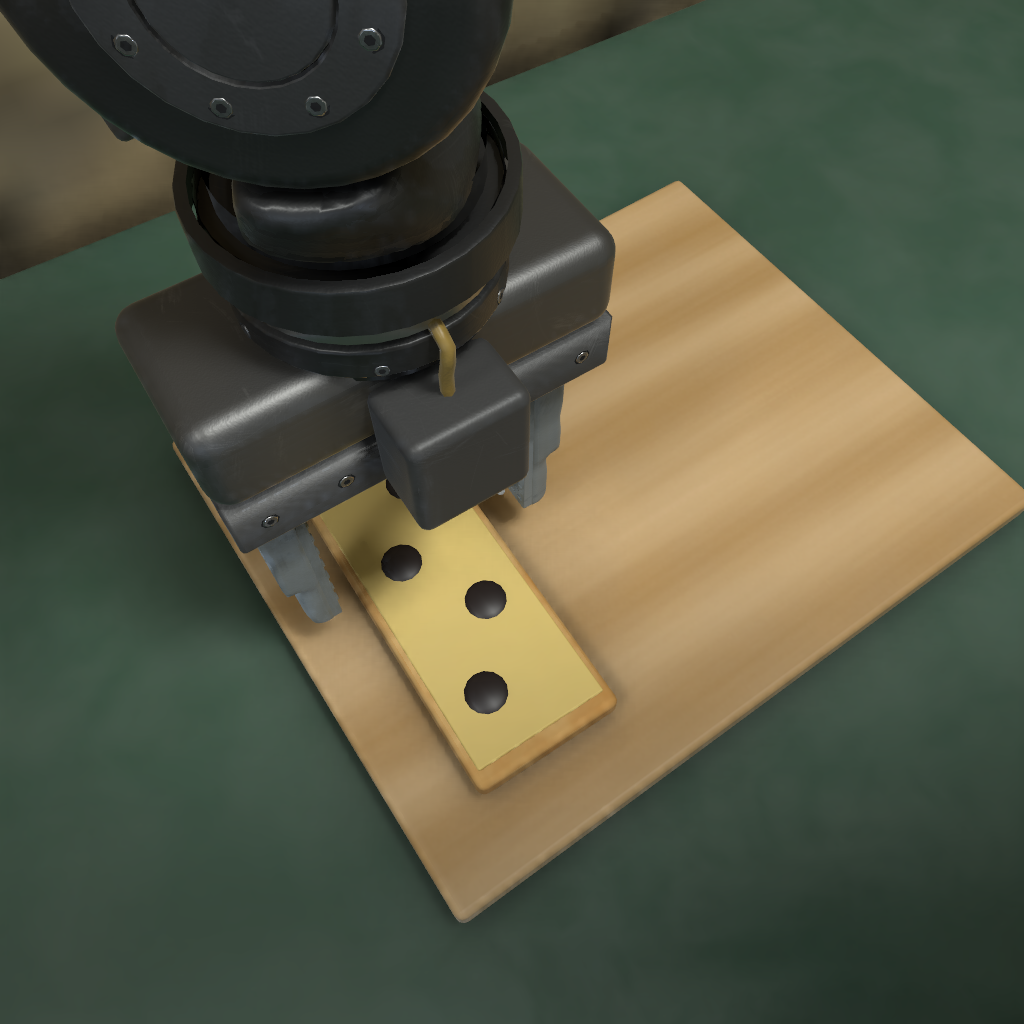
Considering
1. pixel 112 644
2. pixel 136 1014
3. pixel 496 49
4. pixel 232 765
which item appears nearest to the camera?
pixel 496 49

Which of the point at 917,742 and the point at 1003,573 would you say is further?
the point at 1003,573

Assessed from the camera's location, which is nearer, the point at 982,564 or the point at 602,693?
the point at 602,693

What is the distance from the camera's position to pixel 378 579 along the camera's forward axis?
32.9 centimetres

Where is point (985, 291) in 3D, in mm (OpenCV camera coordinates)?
(222, -103, 427)

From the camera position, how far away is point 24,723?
33.1 cm

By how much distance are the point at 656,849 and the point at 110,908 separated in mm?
182

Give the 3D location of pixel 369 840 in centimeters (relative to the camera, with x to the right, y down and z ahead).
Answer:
(-4.9, 11.2, 31.0)

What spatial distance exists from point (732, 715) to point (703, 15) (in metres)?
0.420

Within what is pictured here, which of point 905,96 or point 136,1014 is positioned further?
point 905,96

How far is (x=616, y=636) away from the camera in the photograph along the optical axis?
33.0 centimetres

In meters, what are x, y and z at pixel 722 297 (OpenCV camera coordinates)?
(0.094, -0.096, 0.408)

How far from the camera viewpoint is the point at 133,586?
357 mm

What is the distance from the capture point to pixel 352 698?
32.0 centimetres

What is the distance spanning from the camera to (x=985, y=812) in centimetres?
31.3

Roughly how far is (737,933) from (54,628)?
0.270 m

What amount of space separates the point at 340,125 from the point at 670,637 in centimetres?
23.7

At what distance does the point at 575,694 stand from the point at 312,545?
0.341 feet

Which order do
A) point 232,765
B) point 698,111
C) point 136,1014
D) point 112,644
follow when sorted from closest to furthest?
point 136,1014, point 232,765, point 112,644, point 698,111

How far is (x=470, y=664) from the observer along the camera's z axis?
1.027ft

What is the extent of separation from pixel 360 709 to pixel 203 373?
0.159 meters

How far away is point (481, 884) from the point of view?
11.42 inches

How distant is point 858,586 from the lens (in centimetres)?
33.9
